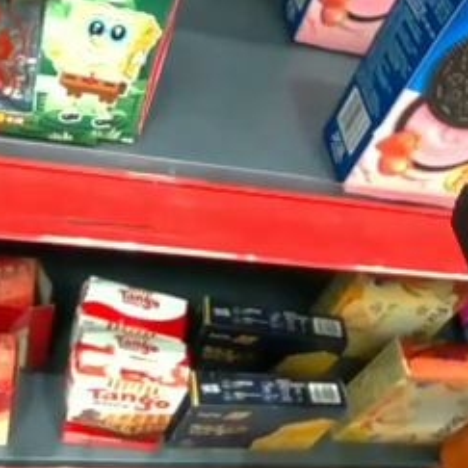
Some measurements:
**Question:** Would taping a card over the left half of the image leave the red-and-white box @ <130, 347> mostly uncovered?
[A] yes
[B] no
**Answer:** [B]

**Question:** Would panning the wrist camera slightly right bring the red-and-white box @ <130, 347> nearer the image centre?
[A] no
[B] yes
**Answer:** [A]

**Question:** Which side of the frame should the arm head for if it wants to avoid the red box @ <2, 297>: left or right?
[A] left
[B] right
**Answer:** [B]

